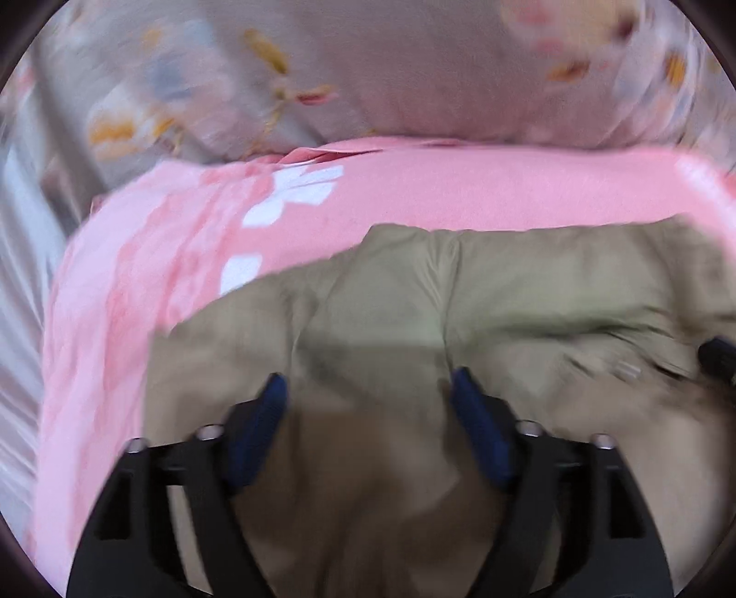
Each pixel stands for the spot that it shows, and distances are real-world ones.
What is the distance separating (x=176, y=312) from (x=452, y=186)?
25.3 centimetres

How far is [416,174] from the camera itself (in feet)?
0.728

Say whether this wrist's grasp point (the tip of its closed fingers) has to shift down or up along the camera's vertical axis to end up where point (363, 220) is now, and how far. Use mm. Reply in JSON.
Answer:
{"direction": "up", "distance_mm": 92}

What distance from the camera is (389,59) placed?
19.1 centimetres

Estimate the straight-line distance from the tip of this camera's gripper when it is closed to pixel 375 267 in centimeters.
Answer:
5.3

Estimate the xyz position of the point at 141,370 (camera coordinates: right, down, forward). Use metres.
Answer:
(-0.202, 0.065, 0.185)

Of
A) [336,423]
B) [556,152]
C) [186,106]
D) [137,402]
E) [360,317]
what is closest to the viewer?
[336,423]

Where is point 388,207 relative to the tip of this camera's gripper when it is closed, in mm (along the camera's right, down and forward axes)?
(15, -103, 76)

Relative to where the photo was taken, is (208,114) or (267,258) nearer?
(267,258)

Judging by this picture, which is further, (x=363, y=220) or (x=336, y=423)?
(x=363, y=220)

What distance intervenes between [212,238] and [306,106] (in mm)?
177

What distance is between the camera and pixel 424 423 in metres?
0.097

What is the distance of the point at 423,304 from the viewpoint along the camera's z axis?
130 mm

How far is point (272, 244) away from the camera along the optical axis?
0.218 m

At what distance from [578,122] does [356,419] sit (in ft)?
1.186

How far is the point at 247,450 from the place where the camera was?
0.066 meters

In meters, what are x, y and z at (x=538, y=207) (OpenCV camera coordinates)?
(0.122, -0.064, 0.168)

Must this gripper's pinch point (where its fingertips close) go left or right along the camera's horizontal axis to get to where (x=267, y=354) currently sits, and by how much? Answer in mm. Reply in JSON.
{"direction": "left", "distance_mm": 49}

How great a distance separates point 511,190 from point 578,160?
10.1cm

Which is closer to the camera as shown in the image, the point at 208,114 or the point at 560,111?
the point at 560,111

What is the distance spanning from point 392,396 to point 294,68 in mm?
299

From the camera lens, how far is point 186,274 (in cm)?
21.5

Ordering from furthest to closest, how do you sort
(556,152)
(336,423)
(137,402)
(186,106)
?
1. (186,106)
2. (556,152)
3. (137,402)
4. (336,423)

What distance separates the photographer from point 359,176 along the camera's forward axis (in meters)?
0.238

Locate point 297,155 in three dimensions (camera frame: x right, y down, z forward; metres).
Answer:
(-0.082, -0.164, 0.290)

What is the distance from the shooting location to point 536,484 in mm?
46

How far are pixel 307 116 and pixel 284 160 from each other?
0.197ft
